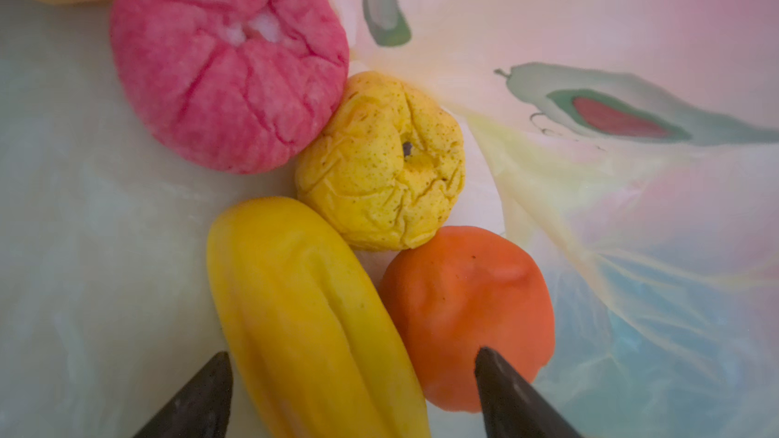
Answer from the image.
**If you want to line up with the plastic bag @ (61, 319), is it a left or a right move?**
left

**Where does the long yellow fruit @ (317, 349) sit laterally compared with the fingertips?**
left by 1.0 cm

